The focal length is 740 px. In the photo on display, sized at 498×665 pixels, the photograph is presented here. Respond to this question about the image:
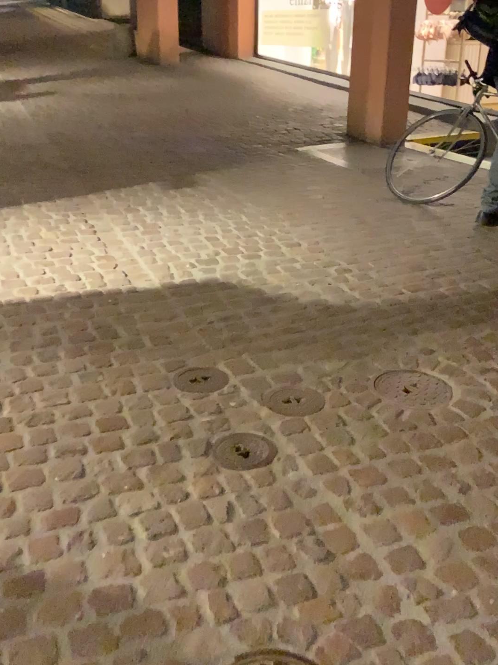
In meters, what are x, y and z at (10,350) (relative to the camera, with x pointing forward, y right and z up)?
(2.80, -0.89, -0.07)

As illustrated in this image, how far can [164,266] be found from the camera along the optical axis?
3643 mm

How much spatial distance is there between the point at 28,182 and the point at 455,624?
397 cm

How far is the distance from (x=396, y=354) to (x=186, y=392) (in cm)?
85

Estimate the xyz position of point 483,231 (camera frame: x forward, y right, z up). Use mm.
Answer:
(4236, 1335, 572)

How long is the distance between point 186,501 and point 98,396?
64 cm

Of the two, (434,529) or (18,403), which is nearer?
(434,529)

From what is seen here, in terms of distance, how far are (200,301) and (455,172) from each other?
235 centimetres

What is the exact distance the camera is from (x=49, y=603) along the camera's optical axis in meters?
1.68

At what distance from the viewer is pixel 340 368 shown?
2757 mm

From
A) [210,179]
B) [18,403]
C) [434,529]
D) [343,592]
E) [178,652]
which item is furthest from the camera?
[210,179]

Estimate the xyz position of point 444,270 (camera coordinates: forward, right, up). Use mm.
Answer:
(3687, 971, 307)

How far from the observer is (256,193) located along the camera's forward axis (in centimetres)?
473

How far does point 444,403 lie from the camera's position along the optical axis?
8.34 feet

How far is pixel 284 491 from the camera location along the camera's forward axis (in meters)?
2.09

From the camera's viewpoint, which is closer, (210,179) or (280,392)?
(280,392)

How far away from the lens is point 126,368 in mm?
2710

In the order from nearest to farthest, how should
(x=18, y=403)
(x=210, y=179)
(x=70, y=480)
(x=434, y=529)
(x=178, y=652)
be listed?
1. (x=178, y=652)
2. (x=434, y=529)
3. (x=70, y=480)
4. (x=18, y=403)
5. (x=210, y=179)

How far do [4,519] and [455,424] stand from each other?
4.62ft

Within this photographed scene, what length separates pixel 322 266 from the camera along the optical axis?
3.69 m

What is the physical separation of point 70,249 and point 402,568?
257cm

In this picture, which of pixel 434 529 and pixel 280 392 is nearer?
pixel 434 529

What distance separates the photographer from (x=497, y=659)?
1592 millimetres
